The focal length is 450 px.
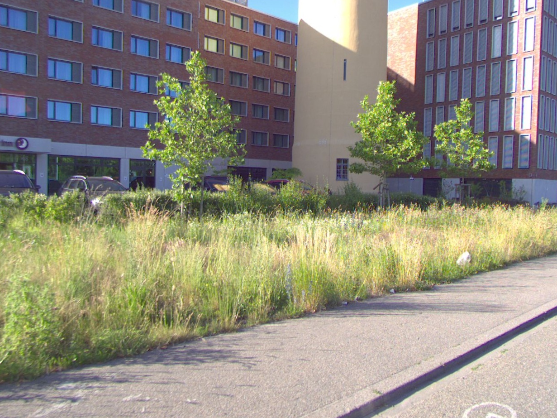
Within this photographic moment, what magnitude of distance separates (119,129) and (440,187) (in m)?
29.2

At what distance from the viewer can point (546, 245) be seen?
12.5 m

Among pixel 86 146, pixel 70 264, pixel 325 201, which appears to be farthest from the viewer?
pixel 86 146

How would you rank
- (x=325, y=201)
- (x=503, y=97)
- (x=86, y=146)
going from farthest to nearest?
(x=503, y=97)
(x=86, y=146)
(x=325, y=201)

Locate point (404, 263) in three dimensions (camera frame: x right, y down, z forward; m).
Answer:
(2.08, 0.87, 7.69)

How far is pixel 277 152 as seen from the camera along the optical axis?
174 feet

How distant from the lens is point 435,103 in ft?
159

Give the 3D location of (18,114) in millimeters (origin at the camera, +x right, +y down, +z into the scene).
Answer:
(-18656, -6477, 30739)

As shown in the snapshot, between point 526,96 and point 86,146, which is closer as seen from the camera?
point 86,146

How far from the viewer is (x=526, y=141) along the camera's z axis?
4231 centimetres

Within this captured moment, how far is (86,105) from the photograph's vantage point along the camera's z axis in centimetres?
3394

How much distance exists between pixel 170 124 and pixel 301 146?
28.5 metres

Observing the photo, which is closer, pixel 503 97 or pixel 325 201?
pixel 325 201

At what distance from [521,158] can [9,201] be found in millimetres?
42704

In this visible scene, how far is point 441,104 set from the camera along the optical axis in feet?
157

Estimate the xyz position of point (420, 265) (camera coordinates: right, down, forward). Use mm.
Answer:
(2596, 998, 8552)

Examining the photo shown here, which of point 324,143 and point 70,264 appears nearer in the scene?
point 70,264

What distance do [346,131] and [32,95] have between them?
25.3 meters

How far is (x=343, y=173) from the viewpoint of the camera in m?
40.0

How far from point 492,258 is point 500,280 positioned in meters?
1.46

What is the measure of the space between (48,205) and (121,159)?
25635mm

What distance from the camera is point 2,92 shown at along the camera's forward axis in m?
30.0

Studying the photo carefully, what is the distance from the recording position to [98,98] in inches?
1361
